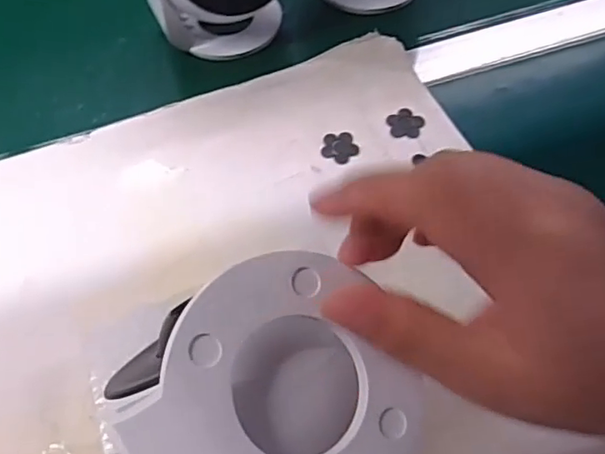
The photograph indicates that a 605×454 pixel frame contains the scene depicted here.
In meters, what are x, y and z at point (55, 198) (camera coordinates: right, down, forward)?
(-0.174, -0.020, 0.393)

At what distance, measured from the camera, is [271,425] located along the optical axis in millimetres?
202

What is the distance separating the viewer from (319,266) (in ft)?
0.67

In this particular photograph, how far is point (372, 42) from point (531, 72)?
12.2cm

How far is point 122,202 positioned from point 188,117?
0.282 ft

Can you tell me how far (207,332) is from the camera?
18.4 cm

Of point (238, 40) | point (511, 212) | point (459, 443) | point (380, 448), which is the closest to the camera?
point (511, 212)

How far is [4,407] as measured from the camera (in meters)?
0.31

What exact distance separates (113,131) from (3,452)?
0.23 metres

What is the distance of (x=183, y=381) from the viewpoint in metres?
0.18

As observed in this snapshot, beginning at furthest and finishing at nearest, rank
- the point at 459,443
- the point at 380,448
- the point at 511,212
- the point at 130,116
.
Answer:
the point at 130,116 > the point at 459,443 > the point at 380,448 > the point at 511,212

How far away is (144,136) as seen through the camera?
42.2 centimetres

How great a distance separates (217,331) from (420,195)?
7.7 centimetres

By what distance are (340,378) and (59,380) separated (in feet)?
0.64

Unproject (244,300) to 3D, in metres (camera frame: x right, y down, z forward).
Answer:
(-0.020, 0.025, 0.193)

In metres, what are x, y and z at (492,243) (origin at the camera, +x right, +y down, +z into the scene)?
(0.051, 0.005, 0.166)

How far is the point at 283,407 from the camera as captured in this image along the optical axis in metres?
0.20

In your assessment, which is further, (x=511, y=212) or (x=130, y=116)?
(x=130, y=116)

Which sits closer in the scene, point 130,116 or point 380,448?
point 380,448

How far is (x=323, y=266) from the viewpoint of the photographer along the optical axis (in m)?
0.20

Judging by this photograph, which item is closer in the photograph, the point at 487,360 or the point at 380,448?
the point at 487,360

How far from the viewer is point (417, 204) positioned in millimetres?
162

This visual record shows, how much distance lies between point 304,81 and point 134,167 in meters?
0.15
